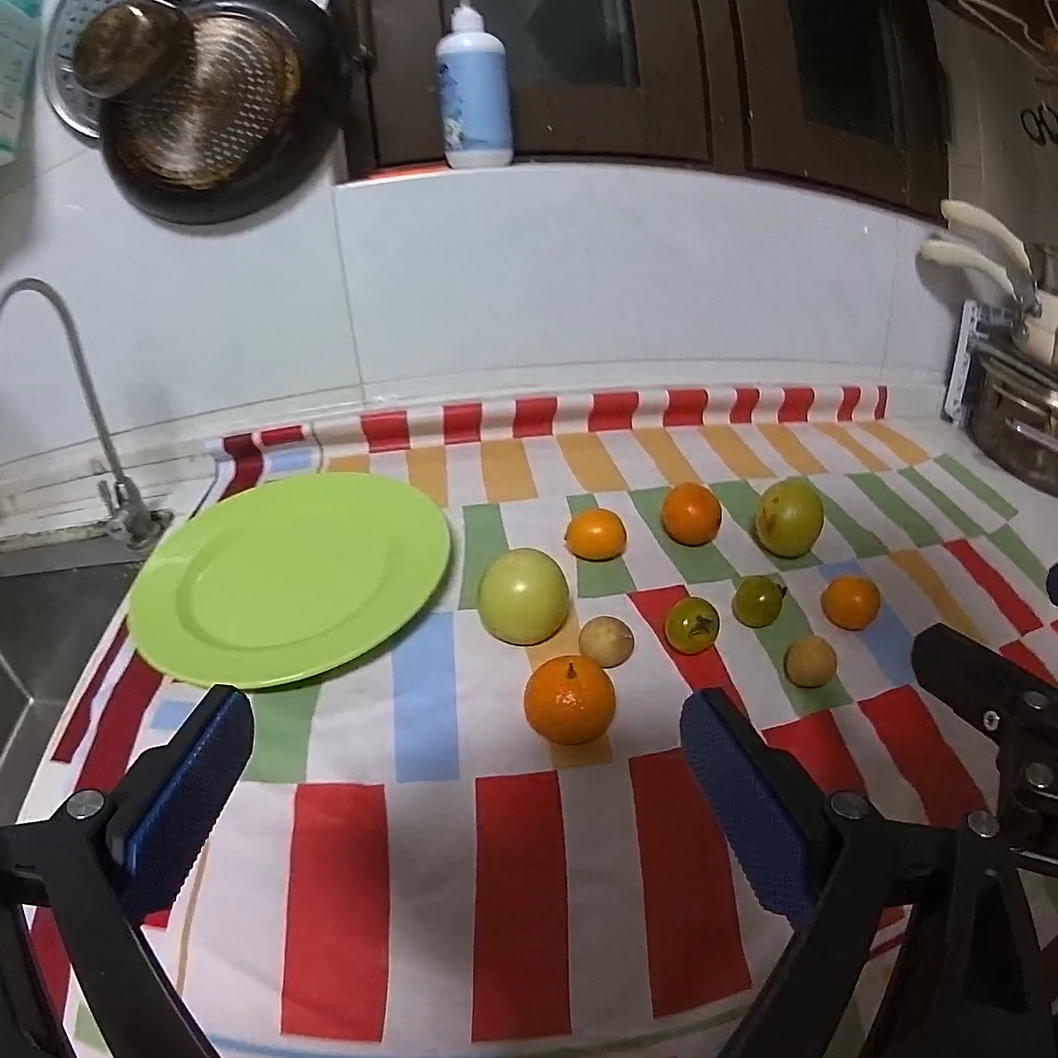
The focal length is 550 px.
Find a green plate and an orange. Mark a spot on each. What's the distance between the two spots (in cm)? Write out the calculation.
Green plate: pixel (292, 577), depth: about 34.9 cm
Orange: pixel (569, 702), depth: about 22.0 cm
Difference in the image plane: about 16.4 cm
Depth difference = 34.9 - 22.0 = 12.9 cm
Straight-line distance = sqrt(difference in the image plane^2 + depth difference^2) = sqrt(16.4^2 + 12.9^2) = 20.9 cm
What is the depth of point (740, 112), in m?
0.388
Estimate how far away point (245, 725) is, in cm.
10.2
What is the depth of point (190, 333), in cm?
44.1
